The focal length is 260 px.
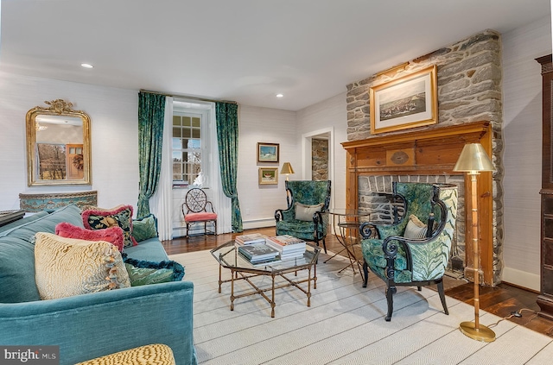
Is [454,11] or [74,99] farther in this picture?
[74,99]

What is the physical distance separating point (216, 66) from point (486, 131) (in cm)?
345

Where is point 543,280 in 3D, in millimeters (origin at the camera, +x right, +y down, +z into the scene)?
(2252, 822, 2227)

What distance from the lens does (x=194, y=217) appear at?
196 inches

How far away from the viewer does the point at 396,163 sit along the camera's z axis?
12.6 ft

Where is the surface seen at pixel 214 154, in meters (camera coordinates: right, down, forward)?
(-1.30, -0.60, 5.55)

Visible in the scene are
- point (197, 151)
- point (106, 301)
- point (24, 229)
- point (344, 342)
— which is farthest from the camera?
point (197, 151)

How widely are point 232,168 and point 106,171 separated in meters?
2.25

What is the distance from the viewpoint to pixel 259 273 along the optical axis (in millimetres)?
2189

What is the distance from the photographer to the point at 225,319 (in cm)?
220

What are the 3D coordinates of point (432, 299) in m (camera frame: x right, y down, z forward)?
(1.48, 1.12, 2.52)

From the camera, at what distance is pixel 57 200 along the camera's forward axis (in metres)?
3.96

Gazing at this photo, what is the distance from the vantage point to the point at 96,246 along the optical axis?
1.15 metres

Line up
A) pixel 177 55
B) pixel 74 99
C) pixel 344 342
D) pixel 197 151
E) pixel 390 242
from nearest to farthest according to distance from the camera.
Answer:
pixel 344 342 < pixel 390 242 < pixel 177 55 < pixel 74 99 < pixel 197 151

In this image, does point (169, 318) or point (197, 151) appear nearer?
point (169, 318)

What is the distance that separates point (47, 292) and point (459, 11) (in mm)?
3759

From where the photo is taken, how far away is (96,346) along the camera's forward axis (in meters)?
1.02

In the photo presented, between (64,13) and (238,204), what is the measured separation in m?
4.03

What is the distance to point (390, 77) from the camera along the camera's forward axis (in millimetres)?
3906

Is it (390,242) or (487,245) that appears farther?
(487,245)

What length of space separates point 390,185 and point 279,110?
333 cm

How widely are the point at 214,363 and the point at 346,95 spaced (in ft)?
14.9

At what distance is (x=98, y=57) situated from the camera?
3.47 m
